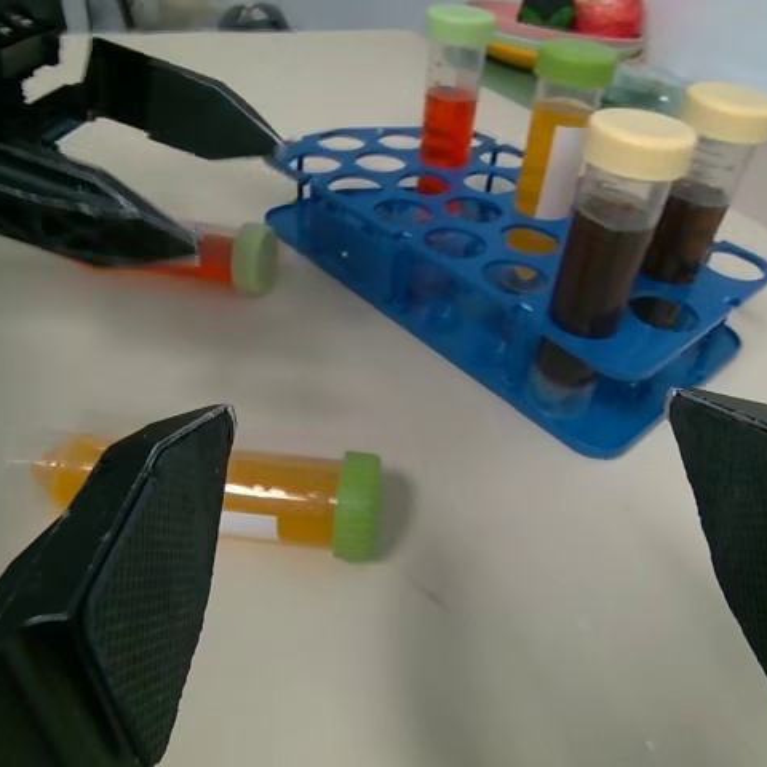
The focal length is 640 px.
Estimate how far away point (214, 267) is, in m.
0.302
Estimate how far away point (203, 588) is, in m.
0.085
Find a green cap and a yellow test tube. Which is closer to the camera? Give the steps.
Green cap: pixel (454, 24), depth ≈ 29.6 cm
Yellow test tube: pixel (576, 71), depth ≈ 26.1 cm
Compare the depths: 26.1 < 29.6
Closer: yellow test tube
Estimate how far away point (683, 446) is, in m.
0.097
